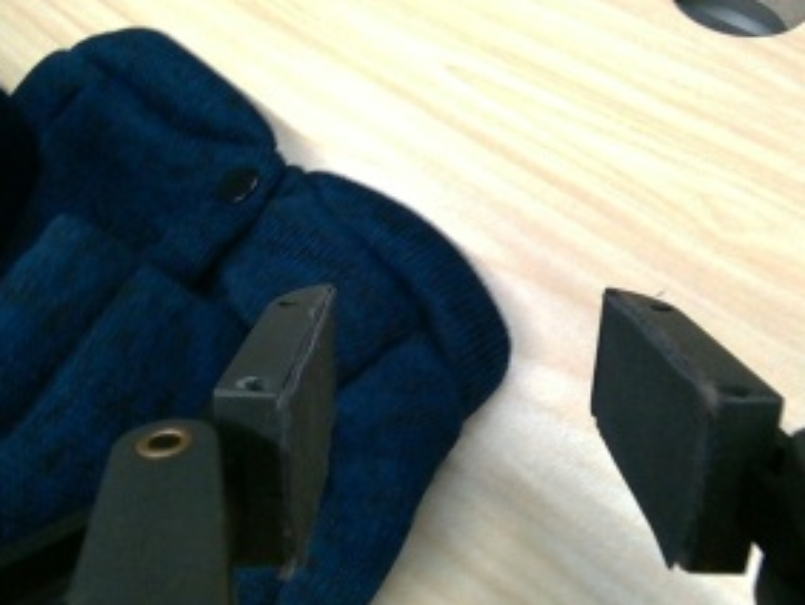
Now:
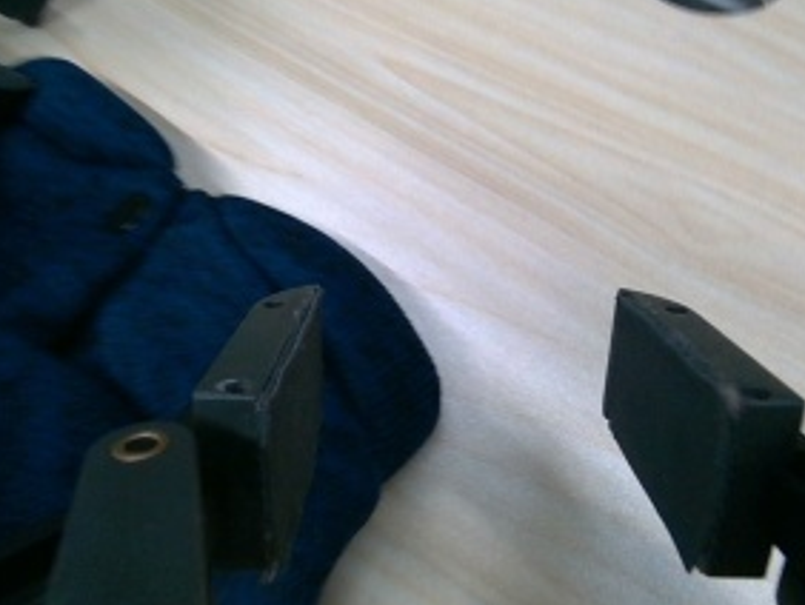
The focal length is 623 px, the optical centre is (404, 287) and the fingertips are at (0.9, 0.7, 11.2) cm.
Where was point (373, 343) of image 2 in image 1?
[460, 304]
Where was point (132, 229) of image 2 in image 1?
[242, 200]
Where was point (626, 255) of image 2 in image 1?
[664, 239]
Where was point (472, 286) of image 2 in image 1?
[529, 262]
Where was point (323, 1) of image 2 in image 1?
[392, 13]
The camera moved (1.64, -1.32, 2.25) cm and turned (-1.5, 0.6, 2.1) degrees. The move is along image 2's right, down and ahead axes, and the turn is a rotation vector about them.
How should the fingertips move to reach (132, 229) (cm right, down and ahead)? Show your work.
Match in image 1: (242, 200)
Lens distortion: small
With the camera's turn undone = (242, 200) rotated by (1.5, -0.6, -2.1) degrees = (231, 189)
Shift in x = 231 - 132 = 99 px
Pixels from centre = 231 - 404 = -173 px
Depth = (focal length * move right - pixels from centre * move ahead) / shift = (623 * 1.64 - (-173) * 2.25) / 99 = (1021.72 - (-389.25)) / 99 = 1410.97 / 99 = 14.3 cm
Right of the camera = (x - centre x) * depth / focal length = (132 - 404) * 14.3 / 623 = -6.2 cm
Down from the camera = (y - centre y) * depth / focal length = (229 - 287) * 14.3 / 623 = -1.3 cm
From the fingertips = (right, down, depth) - fingertips = (-6.2, -1.3, 14.3) - (0.9, 0.7, 11.2) = (-7.1, -2.0, 3.1) cm
Between the fingers? no
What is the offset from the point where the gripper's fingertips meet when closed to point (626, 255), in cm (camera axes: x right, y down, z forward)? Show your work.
Match in image 1: (664, 239)
Lens distortion: small
With the camera's turn undone = (664, 239) rotated by (1.5, -0.6, -2.1) degrees = (655, 213)
Shift in y = 213 - 255 = -42 px
Pixels from centre = 213 - 287 = -74 px
Depth = (focal length * move down - pixels from centre * move ahead) / shift = (623 * (-1.32) - (-74) * 2.25) / (-42) = (-822.36 - (-166.5)) / (-42) = -655.86 / (-42) = 15.6 cm
Right of the camera = (x - centre x) * depth / focal length = (626 - 404) * 15.6 / 623 = 5.6 cm
Down from the camera = (y - centre y) * depth / focal length = (255 - 287) * 15.6 / 623 = -0.8 cm
From the fingertips = (right, down, depth) - fingertips = (5.6, -0.8, 15.6) - (0.9, 0.7, 11.2) = (4.7, -1.5, 4.4) cm
Between the fingers? no
